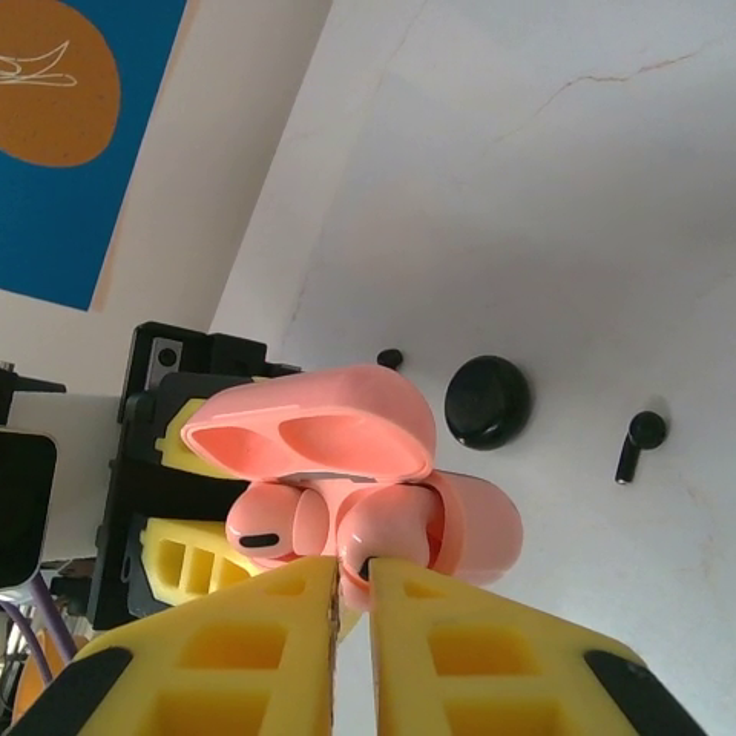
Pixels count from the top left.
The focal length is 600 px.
<question>Along the approach vector, what's the offset from the TCP to the black round disc located at <488, 397> in cm? Roughly is fine. Just the number.</question>
<answer>19</answer>
<question>Would the tiny black earbud located at <647, 428> remain out ahead of the end effector after it moves 6 cm forward? Yes or no?</question>
<answer>yes</answer>
<question>The black round disc located at <488, 397> on the left side of the tool? Yes or no?</question>
<answer>no</answer>
<question>L/R offset to the tiny black earbud located at <647, 428> from the tips in cm? Roughly is fine. Just the number. Use signs: + is right.</question>
<answer>12</answer>
